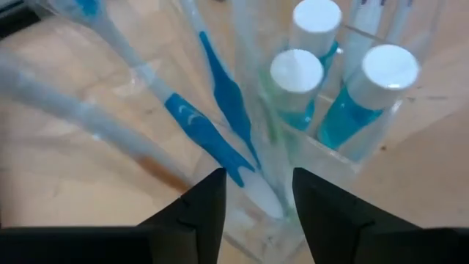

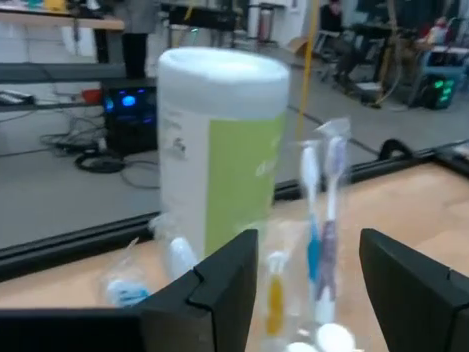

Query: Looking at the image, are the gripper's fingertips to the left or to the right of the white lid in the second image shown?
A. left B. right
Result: A.
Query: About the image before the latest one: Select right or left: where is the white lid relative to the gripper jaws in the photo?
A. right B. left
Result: A.
